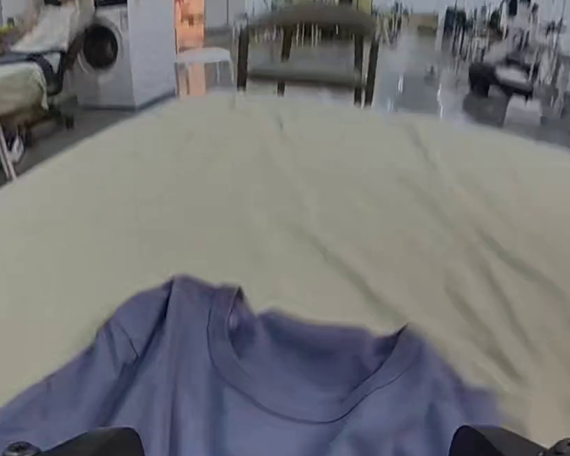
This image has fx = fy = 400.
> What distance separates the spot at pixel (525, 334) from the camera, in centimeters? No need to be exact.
about 34 centimeters
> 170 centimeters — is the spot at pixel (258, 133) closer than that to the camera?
yes
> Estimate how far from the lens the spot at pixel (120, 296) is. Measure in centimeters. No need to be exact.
about 38 centimeters
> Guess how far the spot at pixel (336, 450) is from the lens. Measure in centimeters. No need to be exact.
about 24 centimeters
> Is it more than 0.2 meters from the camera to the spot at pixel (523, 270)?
yes
